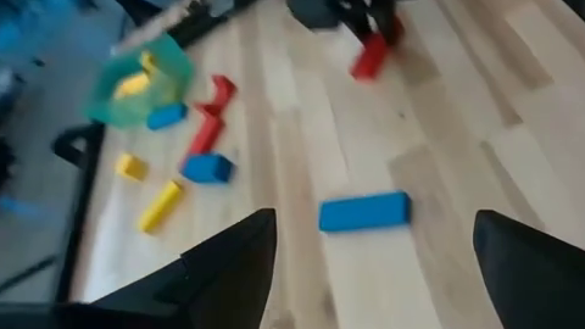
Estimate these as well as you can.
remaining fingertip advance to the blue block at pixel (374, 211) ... 23.8 centimetres
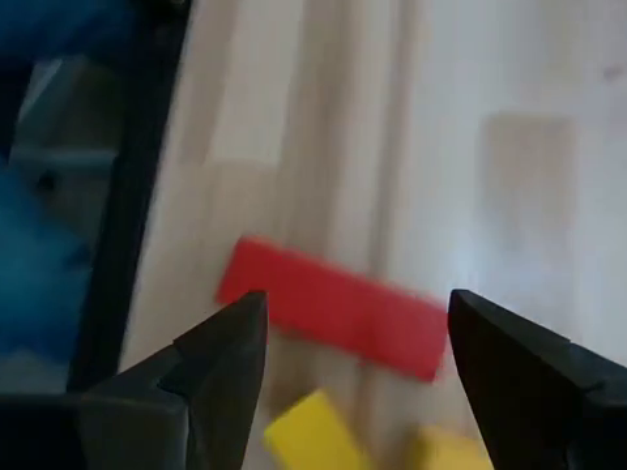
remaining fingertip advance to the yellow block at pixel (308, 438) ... 1.9 centimetres
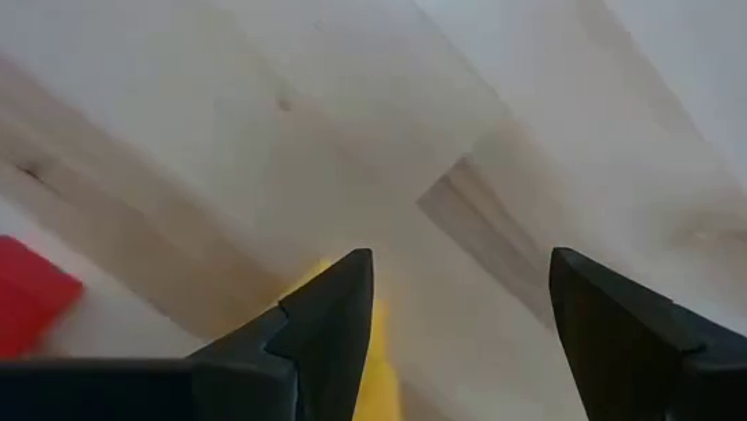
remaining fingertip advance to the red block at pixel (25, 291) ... 1.9 centimetres
